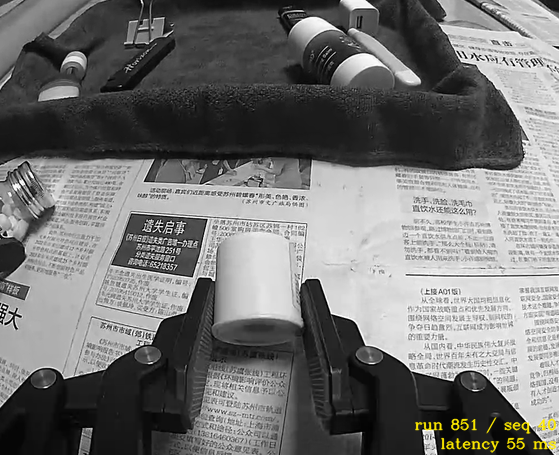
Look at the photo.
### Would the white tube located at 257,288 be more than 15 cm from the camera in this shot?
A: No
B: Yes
A: No

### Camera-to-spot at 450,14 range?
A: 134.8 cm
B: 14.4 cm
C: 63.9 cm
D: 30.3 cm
D: 30.3 cm

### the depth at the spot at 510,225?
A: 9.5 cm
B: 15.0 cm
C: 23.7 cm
B: 15.0 cm

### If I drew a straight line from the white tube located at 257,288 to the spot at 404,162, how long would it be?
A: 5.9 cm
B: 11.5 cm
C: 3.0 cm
B: 11.5 cm

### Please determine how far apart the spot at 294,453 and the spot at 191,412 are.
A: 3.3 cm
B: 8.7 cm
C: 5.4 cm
C: 5.4 cm

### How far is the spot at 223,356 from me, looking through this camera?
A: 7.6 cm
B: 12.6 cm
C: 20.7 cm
B: 12.6 cm

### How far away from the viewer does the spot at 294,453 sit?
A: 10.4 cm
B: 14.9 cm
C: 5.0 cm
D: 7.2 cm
A: 10.4 cm

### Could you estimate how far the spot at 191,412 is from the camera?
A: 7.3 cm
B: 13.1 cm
A: 7.3 cm

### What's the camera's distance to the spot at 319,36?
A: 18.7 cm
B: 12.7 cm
A: 18.7 cm

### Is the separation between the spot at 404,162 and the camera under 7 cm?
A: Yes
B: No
B: No

